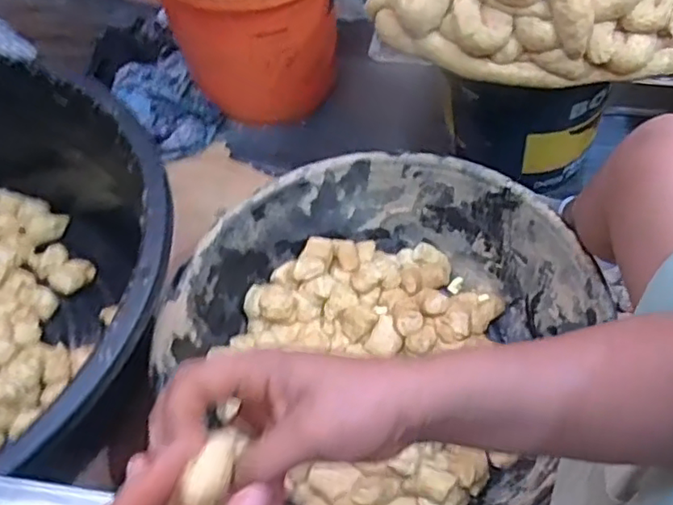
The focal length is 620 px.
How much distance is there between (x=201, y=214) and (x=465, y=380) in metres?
0.795

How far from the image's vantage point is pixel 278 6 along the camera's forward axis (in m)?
0.946

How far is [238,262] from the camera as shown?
2.978ft

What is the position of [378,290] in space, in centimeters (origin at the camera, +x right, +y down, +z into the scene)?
(6.6, 5.5, 89.8)

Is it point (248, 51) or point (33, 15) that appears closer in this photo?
point (248, 51)

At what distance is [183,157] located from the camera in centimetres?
113.1

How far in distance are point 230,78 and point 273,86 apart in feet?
0.236

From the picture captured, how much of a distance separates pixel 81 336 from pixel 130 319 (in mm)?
347

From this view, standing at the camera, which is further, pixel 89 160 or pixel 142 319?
pixel 89 160

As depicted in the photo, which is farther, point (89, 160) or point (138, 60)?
point (138, 60)

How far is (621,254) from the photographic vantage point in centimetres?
55.2

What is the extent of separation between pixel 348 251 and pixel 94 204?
393mm

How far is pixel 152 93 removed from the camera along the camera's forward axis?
1.176 meters

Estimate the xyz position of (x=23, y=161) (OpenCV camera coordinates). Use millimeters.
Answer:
(-439, -131, 1031)

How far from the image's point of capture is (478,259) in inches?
36.98

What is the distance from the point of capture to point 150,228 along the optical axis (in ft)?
2.445

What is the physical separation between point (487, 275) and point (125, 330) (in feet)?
1.677

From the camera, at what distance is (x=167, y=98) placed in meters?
1.168

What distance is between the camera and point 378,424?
304mm

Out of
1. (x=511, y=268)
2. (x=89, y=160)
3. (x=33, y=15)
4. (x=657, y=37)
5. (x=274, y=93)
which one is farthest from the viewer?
(x=33, y=15)

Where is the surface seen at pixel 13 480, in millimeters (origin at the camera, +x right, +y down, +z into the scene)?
(-246, 182, 552)

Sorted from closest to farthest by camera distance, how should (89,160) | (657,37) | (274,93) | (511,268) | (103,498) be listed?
(103,498), (657,37), (511,268), (89,160), (274,93)

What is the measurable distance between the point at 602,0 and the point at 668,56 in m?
0.109
